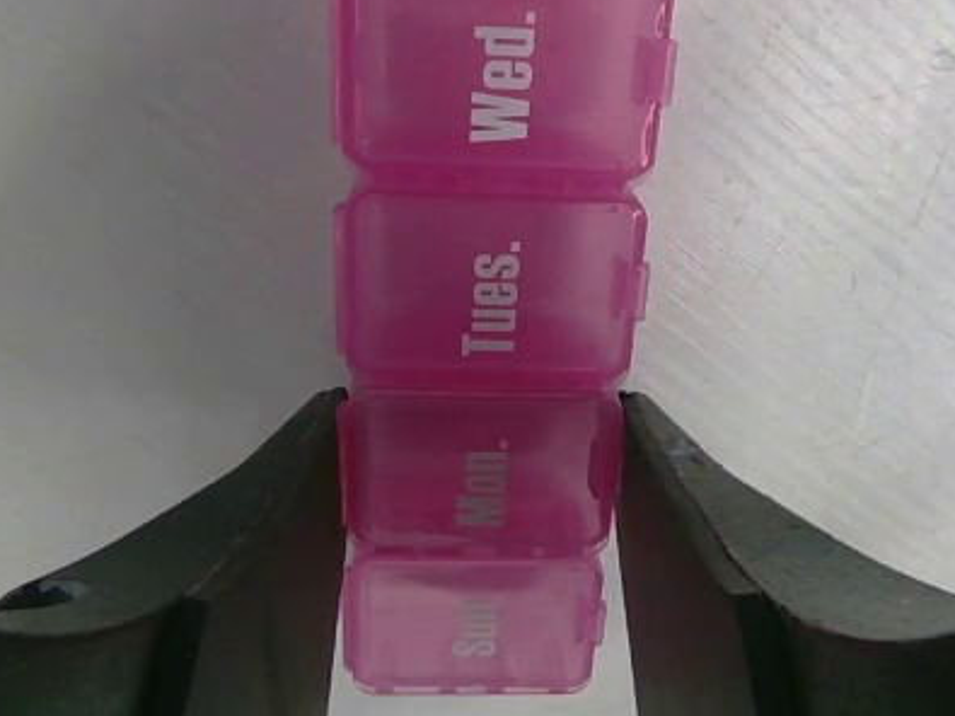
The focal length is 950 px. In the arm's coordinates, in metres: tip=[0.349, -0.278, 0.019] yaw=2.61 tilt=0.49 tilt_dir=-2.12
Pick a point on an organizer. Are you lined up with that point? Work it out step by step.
Organizer: pixel (508, 73)
Going straight down, the gripper lands at: (485, 414)
Offset right in the picture ≈ 0.003 m
Offset up in the picture ≈ 0.056 m
Picture right, in the arm's axes = (cos(yaw), sin(yaw)) = (cos(2.61), sin(2.61)) = (-0.862, 0.507)
Picture up, in the arm's axes = (-sin(yaw), cos(yaw)) = (-0.507, -0.862)
Move = offset right × picture right + offset up × picture up = 0.003 × (-0.862, 0.507) + 0.056 × (-0.507, -0.862) = (-0.031, -0.047) m
Target = tip + move = (0.349, -0.278) + (-0.031, -0.047) = (0.318, -0.325) m
Distance to move = √((-0.031)² + (-0.047)²) = 0.056 m
Lined up (within 0.02 m)? 0.056 ≥ 0.02, so no
